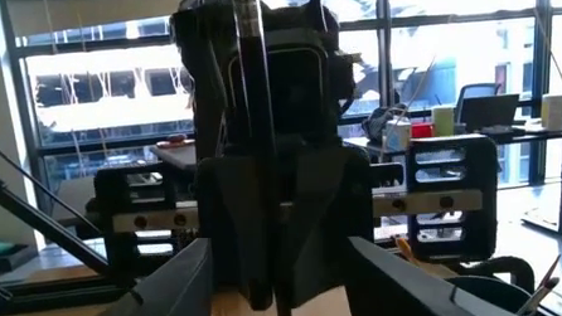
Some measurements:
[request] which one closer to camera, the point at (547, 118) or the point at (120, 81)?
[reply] the point at (547, 118)
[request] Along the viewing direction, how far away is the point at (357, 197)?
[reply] 0.17m
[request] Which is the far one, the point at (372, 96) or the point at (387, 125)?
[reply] the point at (372, 96)
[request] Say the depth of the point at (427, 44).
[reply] 3.80m
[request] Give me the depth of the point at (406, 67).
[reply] 3.79m
